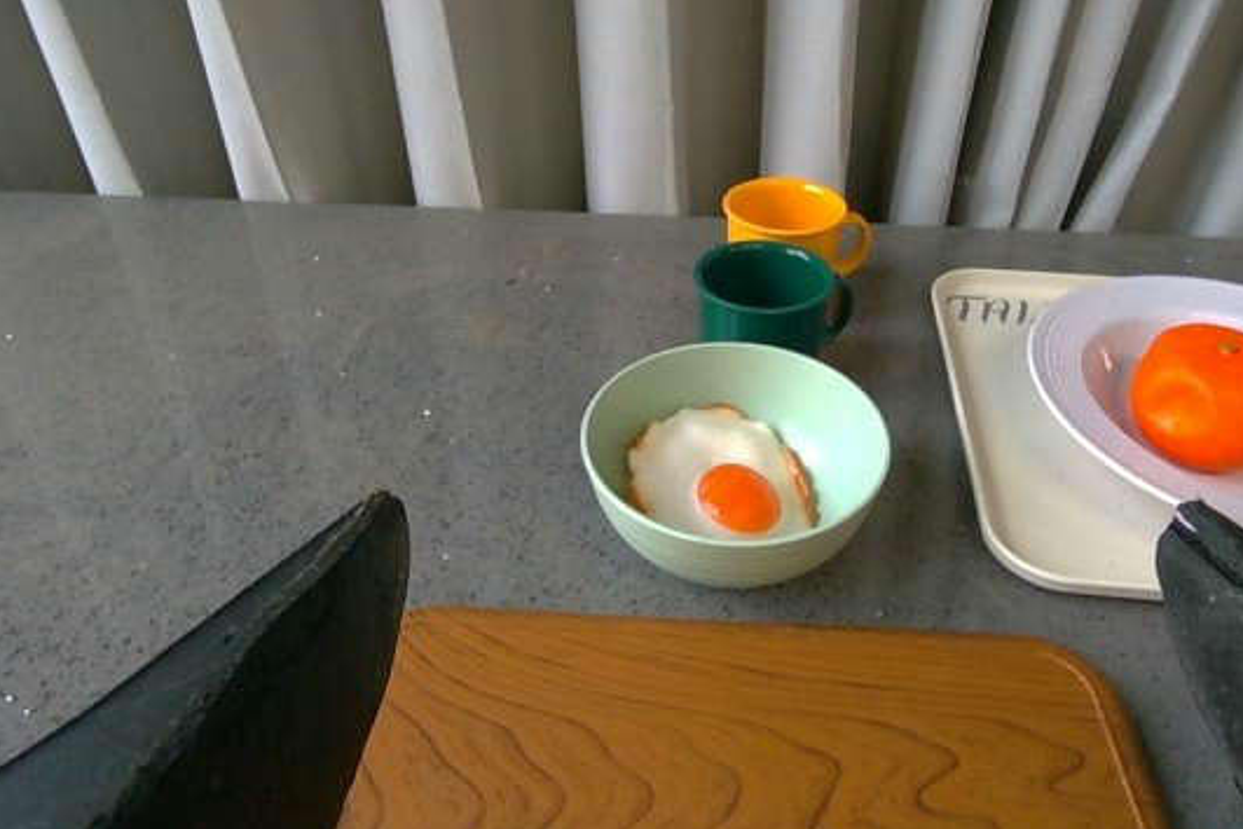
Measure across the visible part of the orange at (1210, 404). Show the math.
Actual size ≈ 6.8 cm
Endpoints: (1190, 467), (1235, 332)
Size in pixels = √((1235 - 1190)² + (467 - 332)²) = 142 px
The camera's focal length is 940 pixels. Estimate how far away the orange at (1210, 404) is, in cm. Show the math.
Depth = focal length × actual size / size in pixels = 940 × 6.8 / 142 = 45.0 cm
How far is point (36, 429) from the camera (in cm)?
47.8
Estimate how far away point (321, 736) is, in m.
0.082
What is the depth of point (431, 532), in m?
0.416
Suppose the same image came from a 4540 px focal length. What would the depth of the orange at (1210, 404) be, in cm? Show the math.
Depth = focal length × actual size / size in pixels = 4540 × 6.8 / 142 = 217.4 cm
